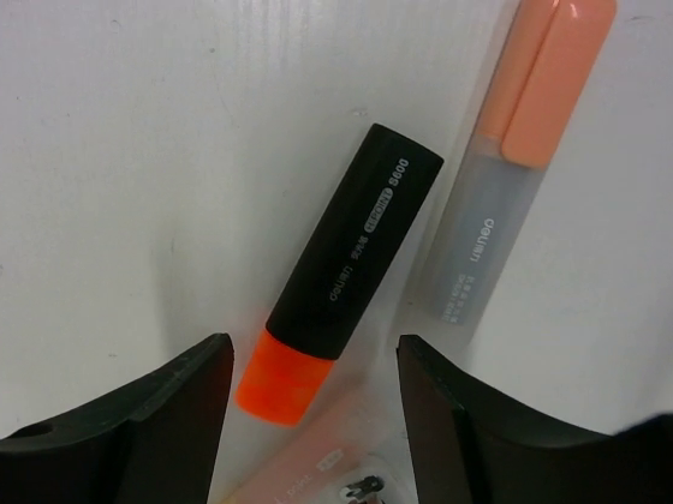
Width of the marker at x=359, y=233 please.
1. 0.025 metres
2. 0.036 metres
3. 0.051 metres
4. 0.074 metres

1. 0.025 metres

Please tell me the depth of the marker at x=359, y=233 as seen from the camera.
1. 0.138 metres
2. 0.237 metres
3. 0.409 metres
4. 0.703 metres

1. 0.138 metres

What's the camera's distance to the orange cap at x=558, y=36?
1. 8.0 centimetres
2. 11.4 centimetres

2. 11.4 centimetres

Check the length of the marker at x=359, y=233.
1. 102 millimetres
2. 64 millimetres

1. 102 millimetres

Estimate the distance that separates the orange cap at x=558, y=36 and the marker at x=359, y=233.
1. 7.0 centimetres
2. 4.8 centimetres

1. 7.0 centimetres

